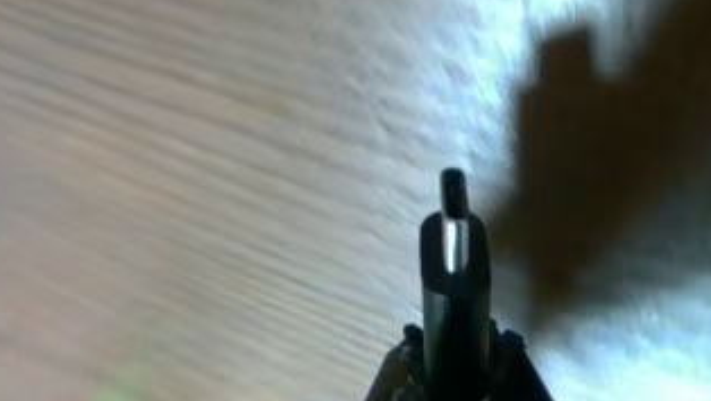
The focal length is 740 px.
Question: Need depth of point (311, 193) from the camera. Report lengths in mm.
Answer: 103

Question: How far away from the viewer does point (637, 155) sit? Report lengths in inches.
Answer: 2.9

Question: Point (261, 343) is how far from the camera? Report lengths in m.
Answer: 0.138

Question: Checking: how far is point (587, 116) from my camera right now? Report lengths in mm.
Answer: 73

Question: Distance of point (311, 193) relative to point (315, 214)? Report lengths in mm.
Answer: 4

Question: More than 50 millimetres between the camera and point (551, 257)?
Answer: yes

